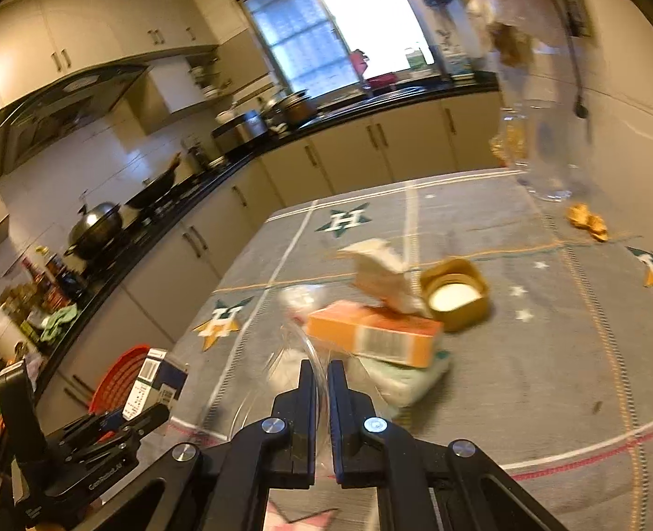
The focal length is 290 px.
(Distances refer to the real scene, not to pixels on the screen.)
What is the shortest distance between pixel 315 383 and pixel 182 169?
2.011 metres

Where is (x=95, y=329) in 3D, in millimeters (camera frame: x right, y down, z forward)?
(-753, 187, 691)

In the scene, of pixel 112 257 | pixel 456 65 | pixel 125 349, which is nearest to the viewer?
pixel 125 349

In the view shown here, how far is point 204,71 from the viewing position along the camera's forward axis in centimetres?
169.4

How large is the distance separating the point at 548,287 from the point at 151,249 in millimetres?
1157

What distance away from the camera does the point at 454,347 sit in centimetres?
23.4

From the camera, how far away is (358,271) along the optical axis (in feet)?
0.727

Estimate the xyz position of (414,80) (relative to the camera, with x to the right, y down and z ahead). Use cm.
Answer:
(57.8, -122.1, 153.0)

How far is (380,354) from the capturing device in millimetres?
197

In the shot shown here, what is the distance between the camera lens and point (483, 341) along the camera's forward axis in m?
0.225

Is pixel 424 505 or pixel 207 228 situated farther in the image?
pixel 207 228

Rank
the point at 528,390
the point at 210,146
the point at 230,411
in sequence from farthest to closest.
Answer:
the point at 210,146
the point at 230,411
the point at 528,390

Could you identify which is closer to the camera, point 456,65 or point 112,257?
point 112,257

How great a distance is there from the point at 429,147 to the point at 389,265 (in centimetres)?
139.2

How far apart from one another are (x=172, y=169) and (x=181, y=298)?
0.599m

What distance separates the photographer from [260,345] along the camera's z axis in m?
0.330

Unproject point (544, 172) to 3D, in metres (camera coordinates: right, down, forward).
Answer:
(0.340, -0.154, 0.334)

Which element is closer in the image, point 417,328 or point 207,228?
point 417,328

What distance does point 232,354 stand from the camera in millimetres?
335

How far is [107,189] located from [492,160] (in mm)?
2078

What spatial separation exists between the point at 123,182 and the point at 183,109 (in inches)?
23.11

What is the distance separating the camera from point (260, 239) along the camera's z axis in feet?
1.923

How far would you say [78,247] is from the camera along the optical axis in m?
0.857
